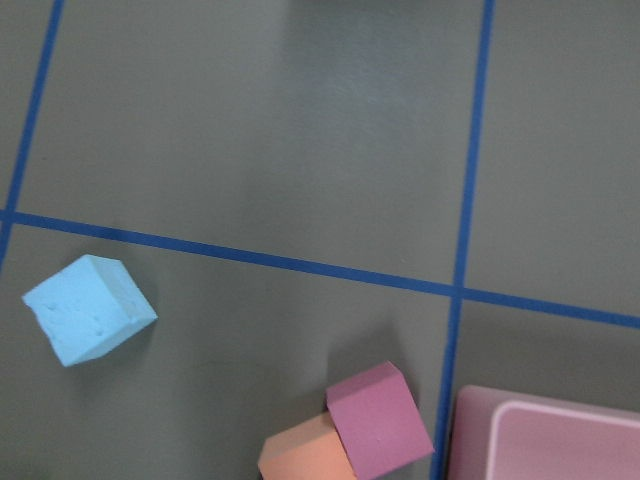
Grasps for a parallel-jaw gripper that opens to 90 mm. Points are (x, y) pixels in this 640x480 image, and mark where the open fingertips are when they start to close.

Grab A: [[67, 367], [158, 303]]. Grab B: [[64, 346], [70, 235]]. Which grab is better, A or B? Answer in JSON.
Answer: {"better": "A", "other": "slips"}

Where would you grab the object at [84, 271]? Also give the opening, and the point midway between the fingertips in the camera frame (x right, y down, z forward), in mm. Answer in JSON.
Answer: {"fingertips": [[91, 364], [97, 251]], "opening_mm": 90, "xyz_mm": [-182, 56, 372]}

